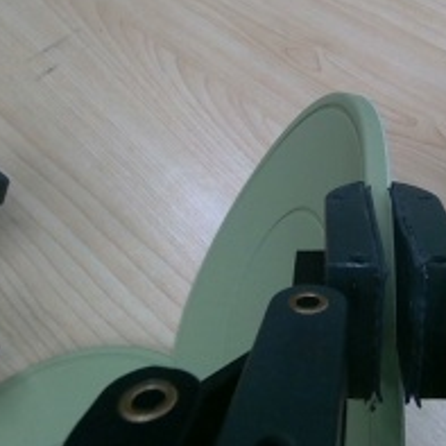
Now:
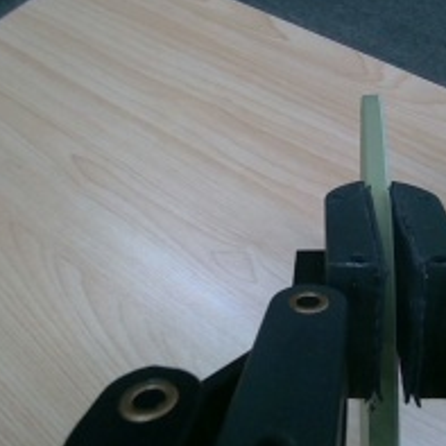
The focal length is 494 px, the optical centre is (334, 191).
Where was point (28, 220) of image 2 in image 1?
[134, 19]
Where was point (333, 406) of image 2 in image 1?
on the gripper
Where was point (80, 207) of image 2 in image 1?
[177, 12]
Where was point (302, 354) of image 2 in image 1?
on the gripper
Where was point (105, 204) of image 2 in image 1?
[197, 12]
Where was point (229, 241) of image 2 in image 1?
[300, 42]
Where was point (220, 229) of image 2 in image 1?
[293, 33]
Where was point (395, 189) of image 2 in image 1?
on the gripper
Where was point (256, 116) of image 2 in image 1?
out of view
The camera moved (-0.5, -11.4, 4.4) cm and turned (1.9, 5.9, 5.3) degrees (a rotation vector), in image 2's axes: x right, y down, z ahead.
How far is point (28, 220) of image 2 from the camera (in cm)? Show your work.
Match in image 1: (134, 19)
Lens distortion: small
With the camera's turn undone = (134, 19) rotated by (-1.9, -5.9, -5.3) degrees = (59, 51)
Parallax in y = 51 - 220 = -169 px
Pixels from centre = 51 - 191 = -140 px
Depth = (focal length * move down - pixels from centre * move ahead) / parallax = (494 * (-11.4) - (-140) * 4.4) / (-169) = (-5631.6 - (-616)) / (-169) = -5015.6 / (-169) = 29.7 cm
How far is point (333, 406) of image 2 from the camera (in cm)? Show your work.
Match in image 1: it moves with the camera, so can't triangulate
Estimated depth ≈ 5.2 cm
